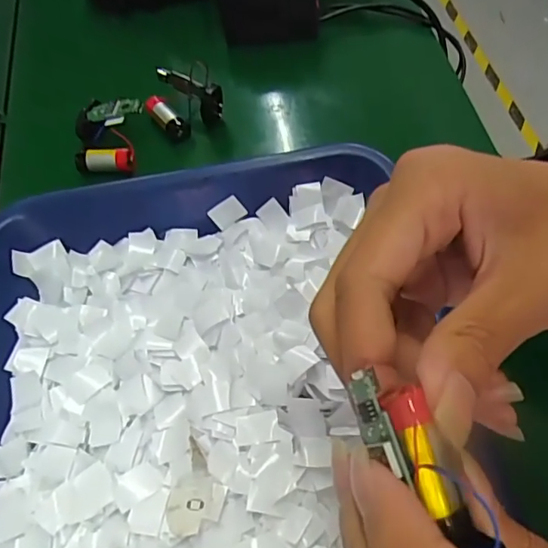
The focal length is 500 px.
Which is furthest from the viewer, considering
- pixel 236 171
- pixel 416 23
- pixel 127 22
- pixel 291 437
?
pixel 127 22

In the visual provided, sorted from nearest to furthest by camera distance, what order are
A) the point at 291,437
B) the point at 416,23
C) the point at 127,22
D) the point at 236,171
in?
1. the point at 291,437
2. the point at 236,171
3. the point at 416,23
4. the point at 127,22

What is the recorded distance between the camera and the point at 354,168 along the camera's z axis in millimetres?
302

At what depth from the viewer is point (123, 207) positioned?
31.3 cm

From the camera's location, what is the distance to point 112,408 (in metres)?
0.266

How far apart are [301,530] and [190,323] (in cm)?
11.8

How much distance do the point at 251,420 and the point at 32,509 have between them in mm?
108

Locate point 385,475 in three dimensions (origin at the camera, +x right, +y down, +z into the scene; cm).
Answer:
(2.5, 4.5, 11.3)

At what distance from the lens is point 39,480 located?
0.836ft

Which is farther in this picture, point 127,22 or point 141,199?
point 127,22

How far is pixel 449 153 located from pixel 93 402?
216mm

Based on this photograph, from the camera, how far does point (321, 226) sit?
11.80 inches

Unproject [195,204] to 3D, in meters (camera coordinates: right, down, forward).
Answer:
(-0.048, -0.043, 0.312)

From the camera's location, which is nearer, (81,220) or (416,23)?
(81,220)

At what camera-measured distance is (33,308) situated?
0.298 meters

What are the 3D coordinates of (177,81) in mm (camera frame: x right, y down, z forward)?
(-69, -140, 365)

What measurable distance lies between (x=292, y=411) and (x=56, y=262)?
0.169m

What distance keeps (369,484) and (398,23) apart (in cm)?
40.0

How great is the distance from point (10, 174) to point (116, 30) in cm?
28.0

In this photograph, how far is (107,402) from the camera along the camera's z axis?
0.268 meters

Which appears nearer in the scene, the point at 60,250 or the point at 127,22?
the point at 60,250

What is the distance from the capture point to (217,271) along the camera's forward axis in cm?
30.0

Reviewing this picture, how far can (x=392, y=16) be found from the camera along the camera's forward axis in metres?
0.404
